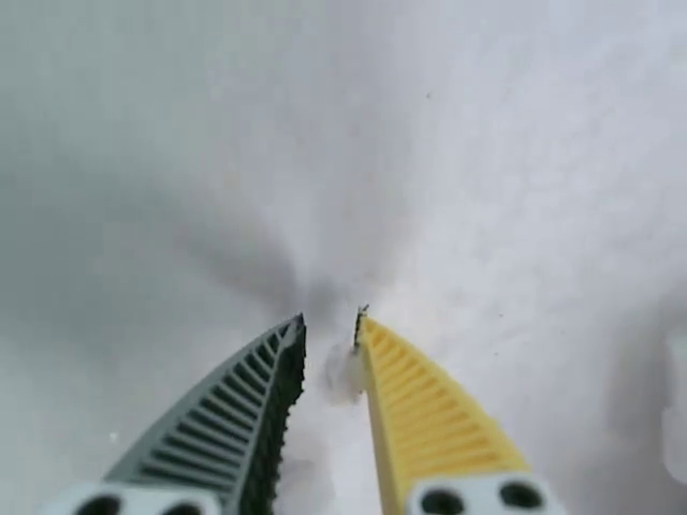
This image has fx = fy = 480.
Question: Depth reading at the spot at pixel 221,408 in centimetres?
Answer: 9.4

Question: Looking at this photo, what's the depth of the spot at pixel 610,60 in centimetres?
Answer: 12.4

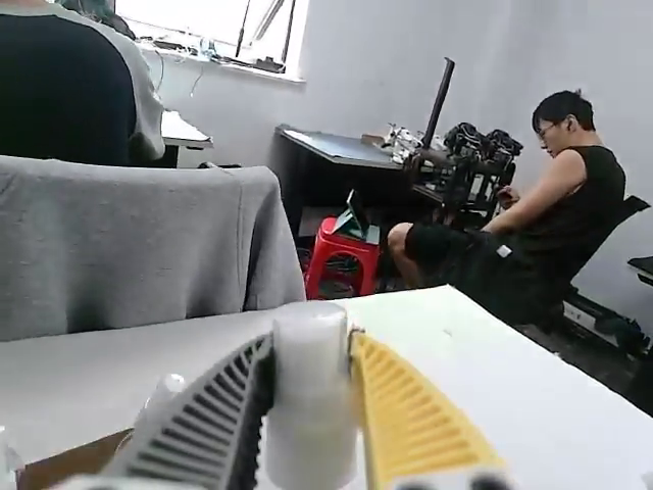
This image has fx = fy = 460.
Question: Depth reading at the spot at pixel 27,438 in centimetres?
Answer: 38.6

Question: Looking at this photo, what's the depth of the spot at pixel 550,382 in centimetres?
Answer: 56.7

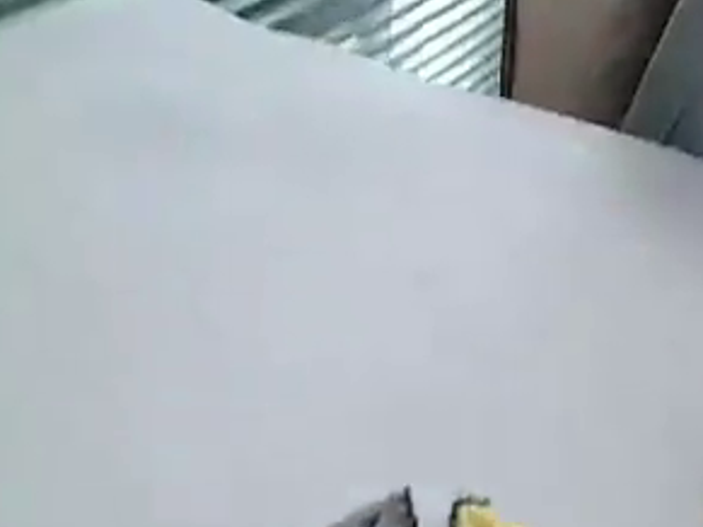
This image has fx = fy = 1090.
Question: Depth reading at the spot at pixel 581,213 in centimetres?
Answer: 51.2

Question: Looking at this photo, what's the depth of the spot at pixel 276,122 in centimetres?
Answer: 59.9

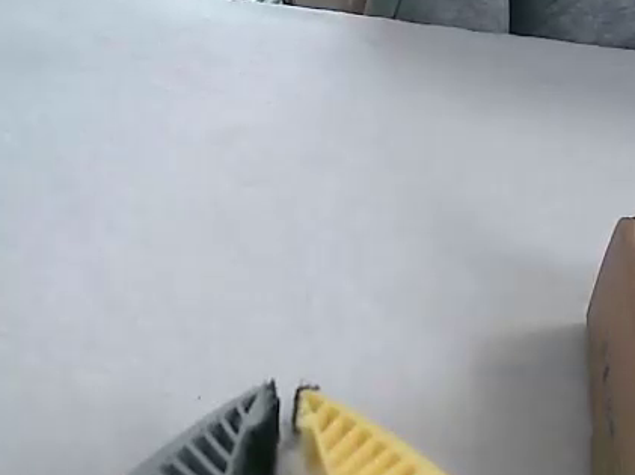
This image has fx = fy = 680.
Question: Depth reading at the spot at pixel 420,147 in centimetres?
Answer: 42.2

Question: Looking at this photo, what's the depth of the spot at pixel 444,147 in centimetres?
Answer: 42.0

